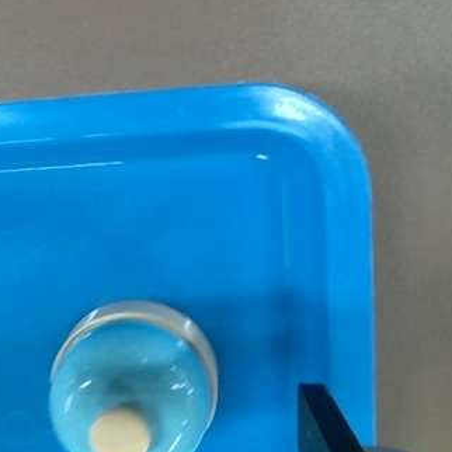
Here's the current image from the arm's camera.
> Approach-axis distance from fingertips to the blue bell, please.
Approx. 0.018m.
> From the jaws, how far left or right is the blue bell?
0.003m left.
